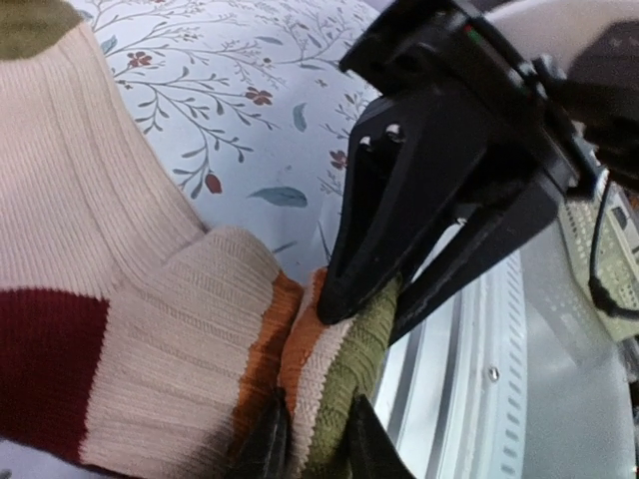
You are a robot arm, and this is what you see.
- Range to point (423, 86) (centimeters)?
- 8.6cm
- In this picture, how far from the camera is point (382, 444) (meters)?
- 0.064m
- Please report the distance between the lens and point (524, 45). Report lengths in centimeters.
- 7.6cm
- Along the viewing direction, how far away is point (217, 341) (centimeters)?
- 9.5cm
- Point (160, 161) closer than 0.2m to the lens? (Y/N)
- Y
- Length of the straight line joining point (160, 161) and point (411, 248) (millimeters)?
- 104mm
